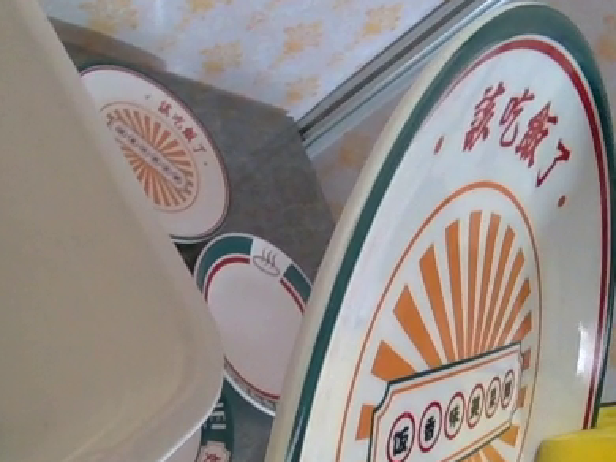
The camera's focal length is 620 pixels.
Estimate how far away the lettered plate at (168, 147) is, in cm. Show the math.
Actual span ≈ 17.3 cm
Edges: (122, 67), (214, 231)
Span in pixels = √((214 − 122)² + (231 − 67)²) = 188 px
Depth = focal length × actual span / span in pixels = 620 × 17.3 / 188 = 57.1 cm
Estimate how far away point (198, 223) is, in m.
0.558
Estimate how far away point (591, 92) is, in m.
0.144
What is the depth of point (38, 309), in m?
0.306
